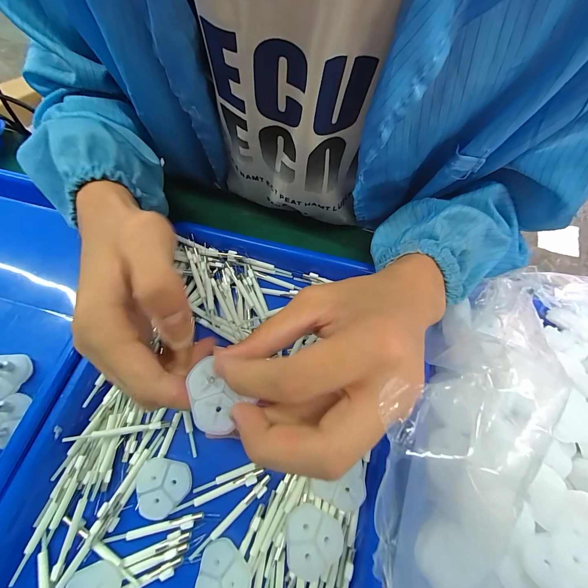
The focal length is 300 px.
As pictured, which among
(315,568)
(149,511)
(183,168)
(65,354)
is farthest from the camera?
(183,168)

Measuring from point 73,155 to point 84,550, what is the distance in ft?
0.859

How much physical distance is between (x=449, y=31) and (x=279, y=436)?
20.3 centimetres

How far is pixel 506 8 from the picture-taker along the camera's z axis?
0.453 feet

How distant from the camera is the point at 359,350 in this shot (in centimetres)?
12.7

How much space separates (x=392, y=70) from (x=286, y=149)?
0.091 m

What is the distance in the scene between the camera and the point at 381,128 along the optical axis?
178mm

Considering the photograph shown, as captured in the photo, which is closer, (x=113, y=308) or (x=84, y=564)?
(x=113, y=308)

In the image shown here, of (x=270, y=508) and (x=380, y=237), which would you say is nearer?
(x=270, y=508)

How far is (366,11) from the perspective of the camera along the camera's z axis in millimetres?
142

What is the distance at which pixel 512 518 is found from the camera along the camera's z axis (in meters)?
0.175

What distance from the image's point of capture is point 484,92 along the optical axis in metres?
0.173

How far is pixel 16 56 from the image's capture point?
5.797 feet

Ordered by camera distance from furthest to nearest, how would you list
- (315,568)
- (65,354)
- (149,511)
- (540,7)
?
(65,354)
(149,511)
(315,568)
(540,7)

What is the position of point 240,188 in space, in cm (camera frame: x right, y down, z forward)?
(-5.7, -11.3, 31.4)

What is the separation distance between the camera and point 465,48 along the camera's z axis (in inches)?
6.00

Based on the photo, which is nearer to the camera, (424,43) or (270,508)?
(424,43)

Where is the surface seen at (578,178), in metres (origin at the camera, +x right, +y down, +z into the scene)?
(0.193, -0.078, 0.200)

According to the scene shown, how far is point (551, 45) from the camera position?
15.1cm

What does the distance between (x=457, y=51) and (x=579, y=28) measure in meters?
0.052

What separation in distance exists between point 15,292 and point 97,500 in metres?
0.208

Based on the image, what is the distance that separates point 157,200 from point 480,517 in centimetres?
31.4

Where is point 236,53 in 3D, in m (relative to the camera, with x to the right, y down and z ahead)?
(-0.033, -0.137, 0.168)
